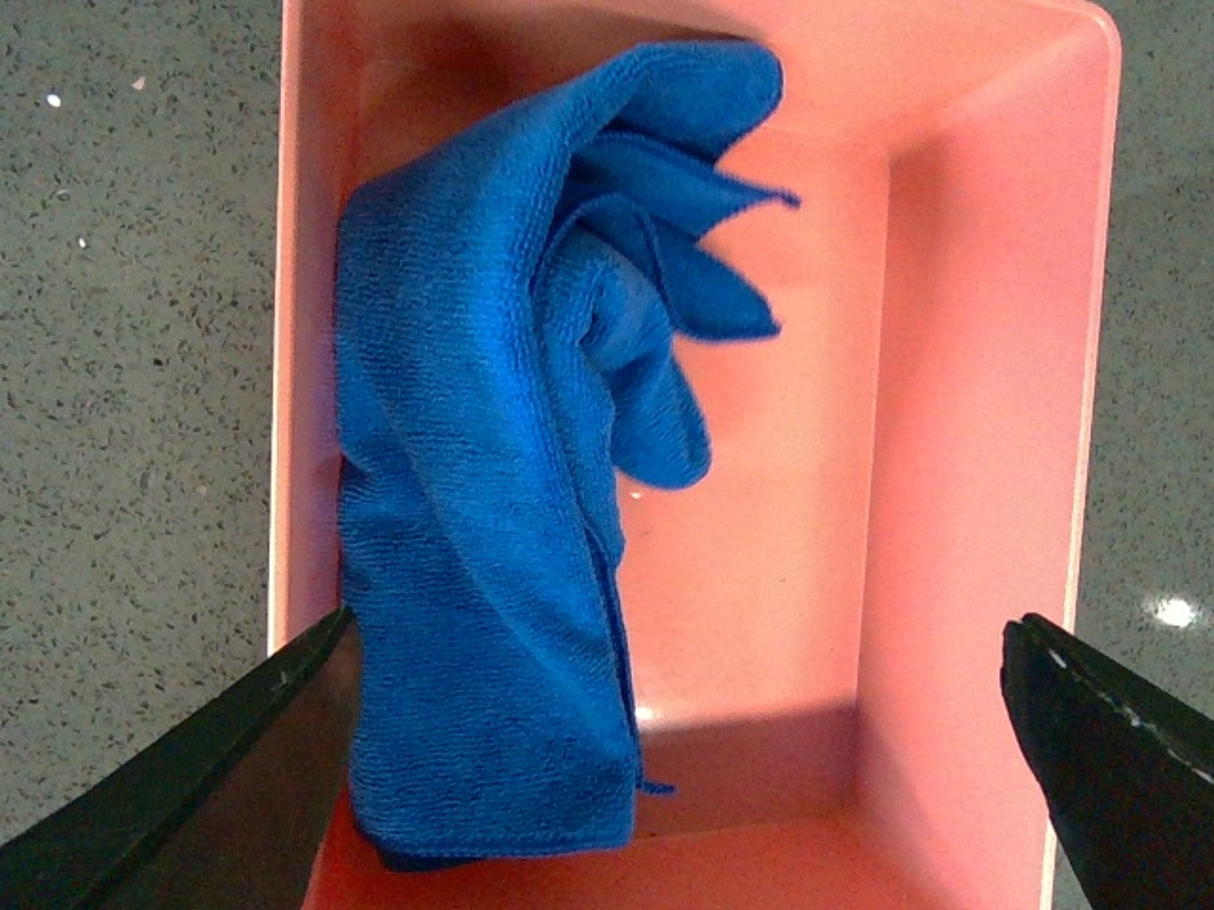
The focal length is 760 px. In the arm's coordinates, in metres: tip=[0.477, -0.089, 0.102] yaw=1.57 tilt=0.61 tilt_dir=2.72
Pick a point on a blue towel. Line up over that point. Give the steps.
Blue towel: at (477, 476)
Going straight down, the gripper lands at: (509, 549)
Error right in the image ≈ -0.011 m
Error up in the image ≈ 0.022 m
Image right, in the arm's axes = (cos(yaw), sin(yaw)) = (cos(1.57), sin(1.57)) = (0.001, 1.000)
Image up, in the arm's axes = (-sin(yaw), cos(yaw)) = (-1.000, 0.001)
Move = error right × image right + error up × image up = -0.011 × (0.001, 1.000) + 0.022 × (-1.000, 0.001) = (-0.022, -0.011) m
Goal = tip + move = (0.477, -0.089) + (-0.022, -0.011) = (0.455, -0.100) m
Distance to move = √((-0.022)² + (-0.011)²) = 0.025 m
Lined up before the move (within 0.02 m)? 0.025 ≥ 0.02, so no
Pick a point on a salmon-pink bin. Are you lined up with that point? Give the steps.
Salmon-pink bin: at (968, 380)
Going straight down, the gripper lands at: (509, 549)
Error right in the image ≈ 0.177 m
Error up in the image ≈ 0.063 m
Image right, in the arm's axes = (cos(yaw), sin(yaw)) = (cos(1.57), sin(1.57)) = (0.001, 1.000)
Image up, in the arm's axes = (-sin(yaw), cos(yaw)) = (-1.000, 0.001)
Move = error right × image right + error up × image up = 0.177 × (0.001, 1.000) + 0.063 × (-1.000, 0.001) = (-0.063, 0.177) m
Goal = tip + move = (0.477, -0.089) + (-0.063, 0.177) = (0.414, 0.088) m
Distance to move = √((-0.063)² + 0.177²) = 0.188 m
Lined up (within 0.02 m)? 0.188 ≥ 0.02, so no
